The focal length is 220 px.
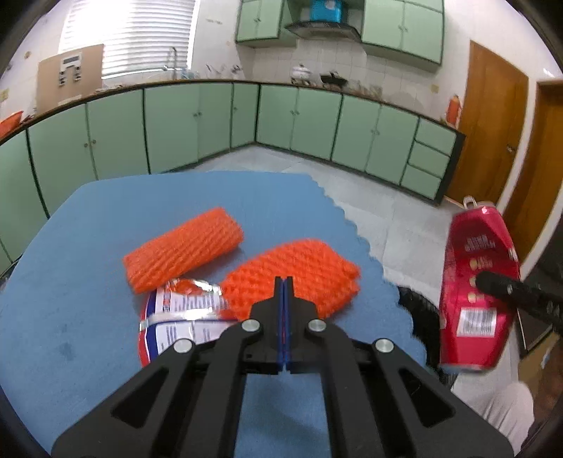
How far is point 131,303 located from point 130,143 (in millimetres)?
1444

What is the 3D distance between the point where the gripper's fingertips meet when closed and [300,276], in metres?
0.04

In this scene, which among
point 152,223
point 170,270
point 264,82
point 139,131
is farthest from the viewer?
point 264,82

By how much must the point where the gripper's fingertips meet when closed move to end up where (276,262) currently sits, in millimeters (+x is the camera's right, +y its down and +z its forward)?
(-6, -10, 42)

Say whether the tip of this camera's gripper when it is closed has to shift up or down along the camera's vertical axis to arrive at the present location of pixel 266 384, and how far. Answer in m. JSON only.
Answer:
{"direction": "down", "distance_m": 0.072}

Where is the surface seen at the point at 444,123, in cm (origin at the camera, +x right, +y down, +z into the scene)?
(136.4, -92.2, 129.3)

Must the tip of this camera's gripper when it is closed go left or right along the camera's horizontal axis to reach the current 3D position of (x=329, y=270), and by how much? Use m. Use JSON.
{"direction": "right", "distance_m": 0.037}

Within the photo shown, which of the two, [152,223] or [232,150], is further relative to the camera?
[232,150]

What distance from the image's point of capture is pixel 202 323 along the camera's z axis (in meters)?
0.14

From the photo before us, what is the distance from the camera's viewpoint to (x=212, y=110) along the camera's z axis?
5.188 ft

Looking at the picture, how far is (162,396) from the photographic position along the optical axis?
0.04m

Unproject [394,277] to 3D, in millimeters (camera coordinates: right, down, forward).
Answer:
(522, 215, 917)

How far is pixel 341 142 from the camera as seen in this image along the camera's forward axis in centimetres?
185.9

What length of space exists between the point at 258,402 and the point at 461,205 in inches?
108.44

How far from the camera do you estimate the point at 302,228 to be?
27.1cm

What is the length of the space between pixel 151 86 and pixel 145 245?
1.49m

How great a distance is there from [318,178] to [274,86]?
1.13 m

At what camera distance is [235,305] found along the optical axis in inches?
5.69

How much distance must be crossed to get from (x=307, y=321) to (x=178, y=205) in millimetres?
271

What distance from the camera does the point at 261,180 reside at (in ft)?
1.23

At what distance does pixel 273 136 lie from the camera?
217.5 centimetres

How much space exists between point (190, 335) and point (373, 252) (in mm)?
1053

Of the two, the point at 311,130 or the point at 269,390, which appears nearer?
the point at 269,390

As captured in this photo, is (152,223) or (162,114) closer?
(152,223)

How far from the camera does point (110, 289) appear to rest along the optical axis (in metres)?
0.16

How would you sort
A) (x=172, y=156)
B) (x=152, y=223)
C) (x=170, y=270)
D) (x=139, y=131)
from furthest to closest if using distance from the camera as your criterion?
1. (x=172, y=156)
2. (x=139, y=131)
3. (x=152, y=223)
4. (x=170, y=270)

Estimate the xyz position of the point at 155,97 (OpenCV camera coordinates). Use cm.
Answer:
(-88.0, -91.8, 107.4)
